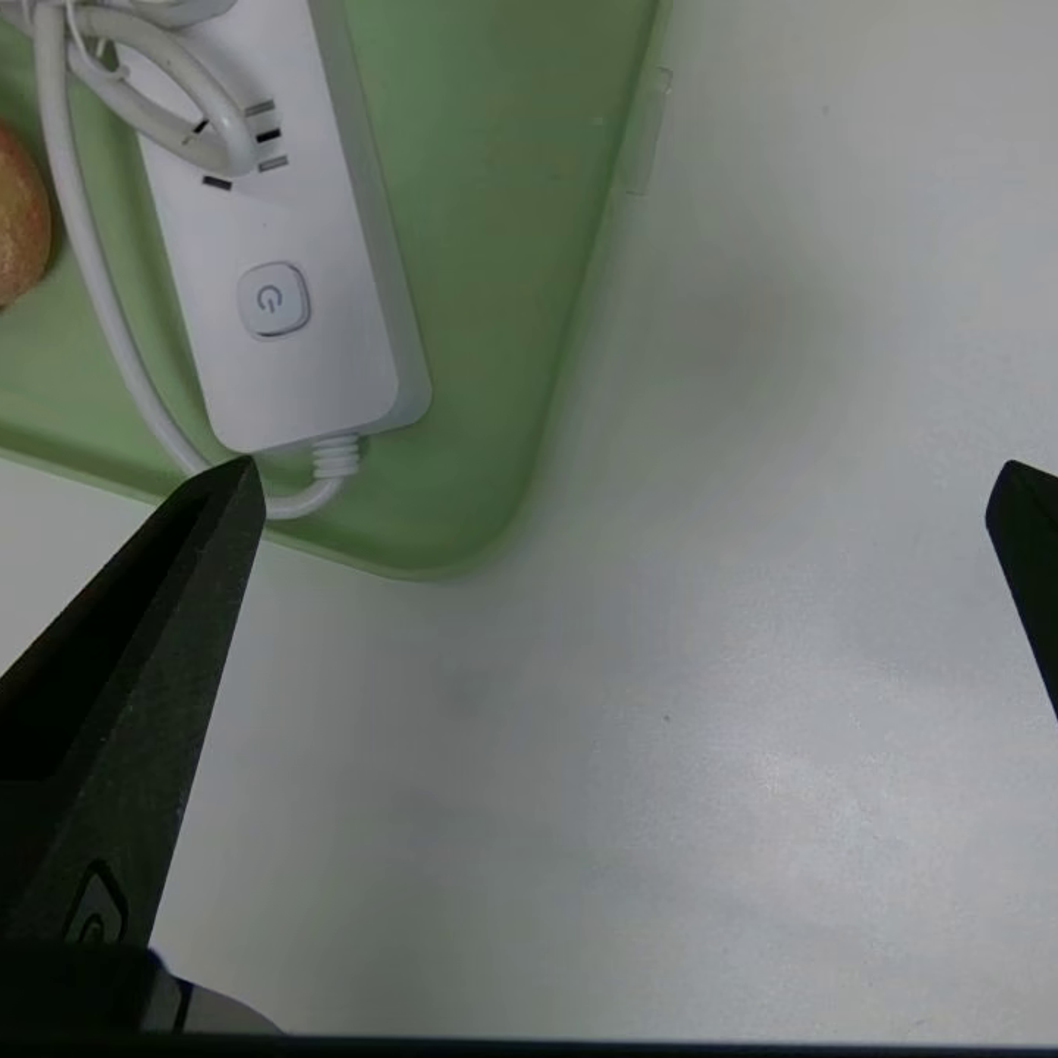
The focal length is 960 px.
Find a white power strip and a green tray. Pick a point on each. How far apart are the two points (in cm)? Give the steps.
White power strip: pixel (279, 232), depth ≈ 22.1 cm
Green tray: pixel (495, 75), depth ≈ 23.9 cm
Offset in the image plane ≈ 6.7 cm
Depth offset = 23.9 - 22.1 = 1.8 cm
Straight-line distance = sqrt(offset in the image plane^2 + depth offset^2) = sqrt(6.7^2 + 1.8^2) = 6.9 cm
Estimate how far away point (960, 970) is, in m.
0.247
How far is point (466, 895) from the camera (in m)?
0.267
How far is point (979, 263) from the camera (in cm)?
22.8
